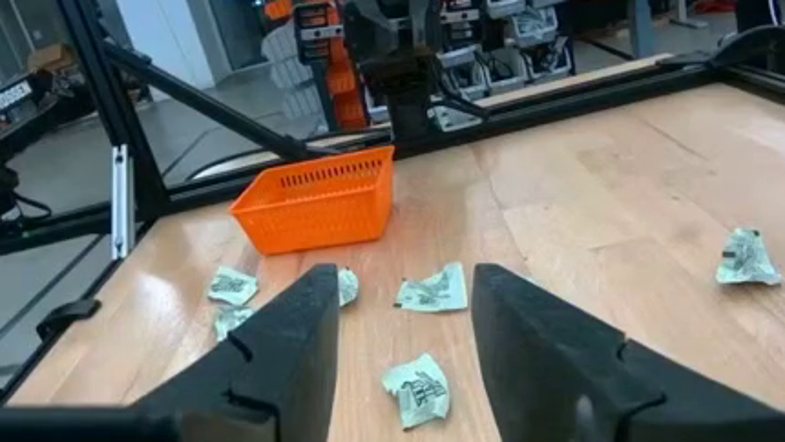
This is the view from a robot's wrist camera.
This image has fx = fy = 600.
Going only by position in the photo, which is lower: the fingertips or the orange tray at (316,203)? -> the fingertips
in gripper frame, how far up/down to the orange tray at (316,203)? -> 14.5 cm down
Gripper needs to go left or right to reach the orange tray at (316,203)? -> left
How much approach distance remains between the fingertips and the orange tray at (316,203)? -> 40.4 cm
